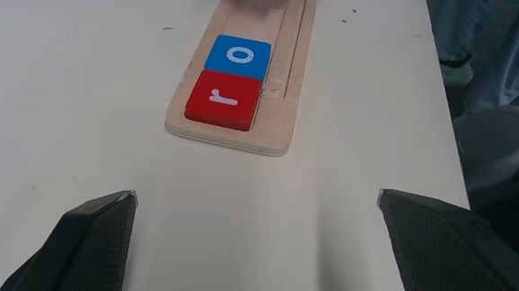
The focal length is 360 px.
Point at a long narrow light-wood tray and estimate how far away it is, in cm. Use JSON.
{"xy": [280, 21], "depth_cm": 21.6}
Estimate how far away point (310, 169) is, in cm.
16.0
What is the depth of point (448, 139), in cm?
17.5
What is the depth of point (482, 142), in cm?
32.1
